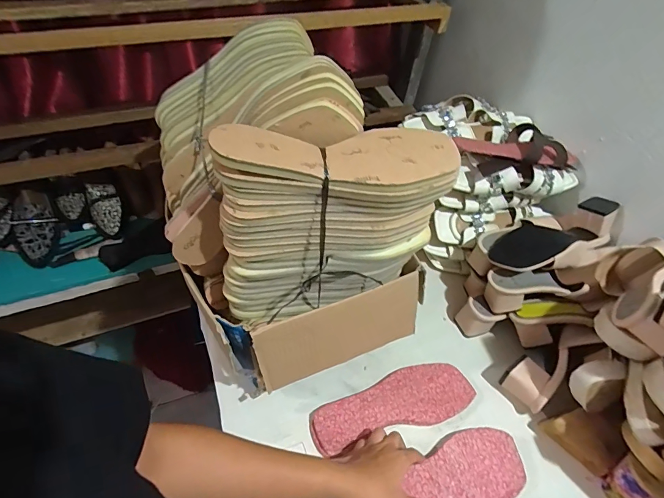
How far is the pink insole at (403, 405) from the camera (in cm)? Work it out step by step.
Endpoints: (309, 429), (468, 381)
True span ≈ 24.5 cm
Span in the image = √((468 - 309)² + (429 - 381)²) = 166 px
Focal length ≈ 380 px
Distance = focal length · true span / span in the image = 380 · 24.5 / 166 = 56.1 cm
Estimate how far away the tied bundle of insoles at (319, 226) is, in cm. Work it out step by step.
Endpoints: (213, 167), (459, 167)
True span ≈ 28.3 cm
Span in the image = 459 - 213 = 246 px
Distance = focal length · true span / span in the image = 380 · 28.3 / 246 = 43.7 cm
